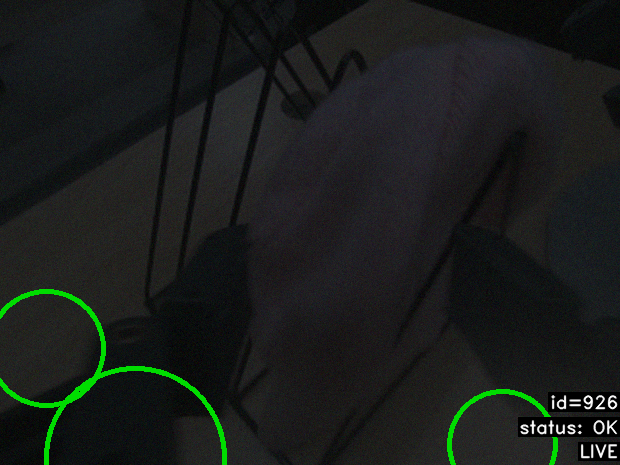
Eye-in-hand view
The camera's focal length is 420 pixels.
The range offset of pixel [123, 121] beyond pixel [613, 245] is 1.035 m.
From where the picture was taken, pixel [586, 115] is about 0.394 m away.
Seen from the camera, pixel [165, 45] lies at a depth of 1.612 m.
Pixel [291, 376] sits 0.153 m from the camera.
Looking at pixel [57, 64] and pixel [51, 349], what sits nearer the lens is pixel [51, 349].
